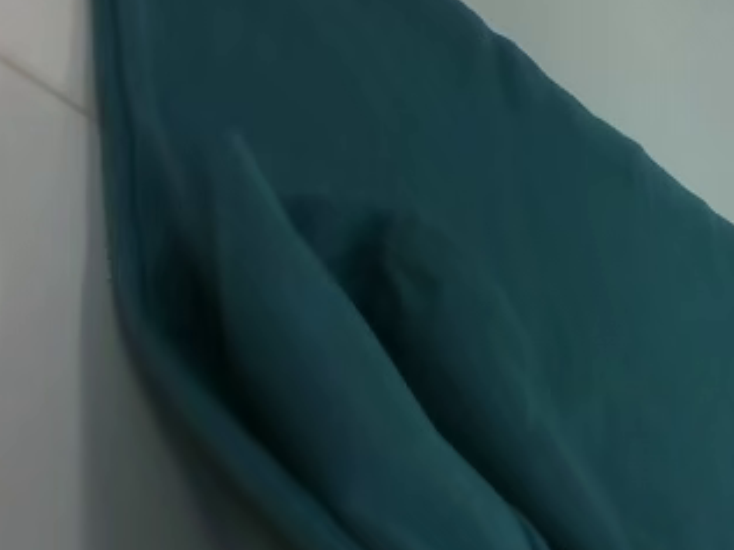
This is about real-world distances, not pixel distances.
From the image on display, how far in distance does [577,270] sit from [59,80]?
0.209m

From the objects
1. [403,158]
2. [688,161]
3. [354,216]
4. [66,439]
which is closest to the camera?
[66,439]

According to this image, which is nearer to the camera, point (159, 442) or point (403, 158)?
point (159, 442)

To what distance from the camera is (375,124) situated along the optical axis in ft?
1.365

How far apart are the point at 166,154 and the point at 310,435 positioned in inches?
3.17

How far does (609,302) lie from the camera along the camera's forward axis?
1.573 feet

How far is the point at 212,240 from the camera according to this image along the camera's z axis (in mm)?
307

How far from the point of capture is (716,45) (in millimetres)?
776

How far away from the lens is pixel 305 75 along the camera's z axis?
1.311 feet

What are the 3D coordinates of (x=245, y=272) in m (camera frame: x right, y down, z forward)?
(-0.025, 0.000, 0.298)

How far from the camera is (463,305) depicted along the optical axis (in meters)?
0.316

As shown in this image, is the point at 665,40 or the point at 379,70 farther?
the point at 665,40

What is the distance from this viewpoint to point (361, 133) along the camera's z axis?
406 millimetres

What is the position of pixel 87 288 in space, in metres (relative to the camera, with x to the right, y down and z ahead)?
(-0.056, 0.003, 0.292)

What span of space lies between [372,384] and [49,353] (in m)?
0.065

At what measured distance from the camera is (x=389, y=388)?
0.300m

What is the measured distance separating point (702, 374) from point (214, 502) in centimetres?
27.2

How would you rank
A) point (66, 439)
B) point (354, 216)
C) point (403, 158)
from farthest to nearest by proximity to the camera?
point (403, 158) → point (354, 216) → point (66, 439)

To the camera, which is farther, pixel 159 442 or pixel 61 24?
pixel 61 24

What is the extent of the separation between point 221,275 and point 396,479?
0.186 ft

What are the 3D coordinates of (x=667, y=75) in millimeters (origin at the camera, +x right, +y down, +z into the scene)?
(144, -96, 674)

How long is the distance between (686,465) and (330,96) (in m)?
0.170

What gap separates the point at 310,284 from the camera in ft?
0.985
